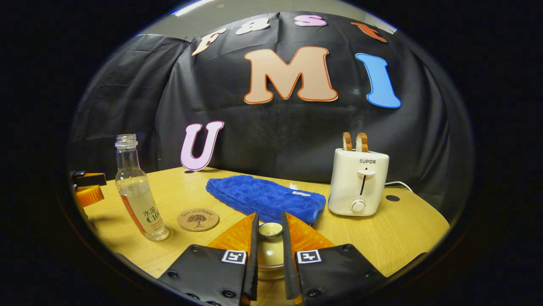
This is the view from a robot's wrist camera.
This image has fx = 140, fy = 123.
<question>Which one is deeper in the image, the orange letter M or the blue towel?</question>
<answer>orange letter M</answer>
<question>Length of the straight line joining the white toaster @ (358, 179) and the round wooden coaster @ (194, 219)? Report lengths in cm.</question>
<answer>36.2</answer>
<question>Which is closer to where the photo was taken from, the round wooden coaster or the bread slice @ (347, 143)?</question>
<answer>round wooden coaster</answer>
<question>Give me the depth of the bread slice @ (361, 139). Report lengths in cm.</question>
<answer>31.4</answer>
